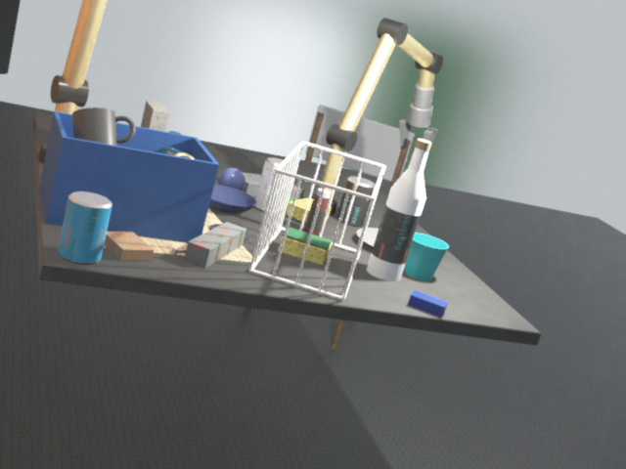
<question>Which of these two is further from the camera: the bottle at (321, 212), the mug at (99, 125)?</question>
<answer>bottle</answer>
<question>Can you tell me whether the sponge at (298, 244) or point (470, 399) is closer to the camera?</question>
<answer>sponge at (298, 244)</answer>
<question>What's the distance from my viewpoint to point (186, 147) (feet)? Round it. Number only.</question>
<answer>6</answer>
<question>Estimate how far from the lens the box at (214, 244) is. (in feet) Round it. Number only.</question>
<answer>6</answer>
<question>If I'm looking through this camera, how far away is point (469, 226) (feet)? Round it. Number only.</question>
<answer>20</answer>
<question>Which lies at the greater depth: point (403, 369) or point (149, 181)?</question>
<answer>point (403, 369)</answer>
